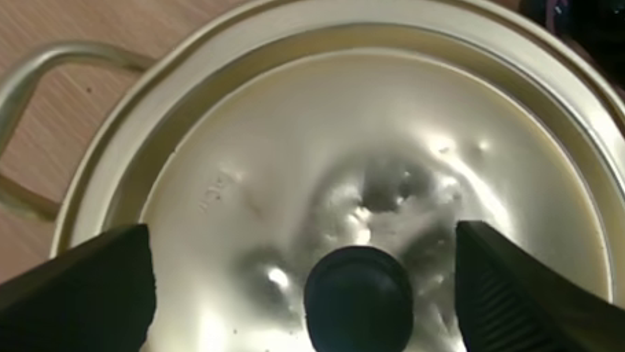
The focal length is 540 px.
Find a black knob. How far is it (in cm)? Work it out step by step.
Pixel: (357, 288)
Opposite edges: (305, 310), (412, 310)
Size in pixels = 412 - 305 = 107 px
Actual size: about 2.4 cm
Distance from the camera = focal length * actual size / size in pixels = 540 * 2.4 / 107 = 12.1 cm
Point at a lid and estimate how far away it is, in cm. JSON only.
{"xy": [342, 114], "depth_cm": 15.2}
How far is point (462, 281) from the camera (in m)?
0.112
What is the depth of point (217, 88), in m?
0.155
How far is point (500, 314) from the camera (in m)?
0.088
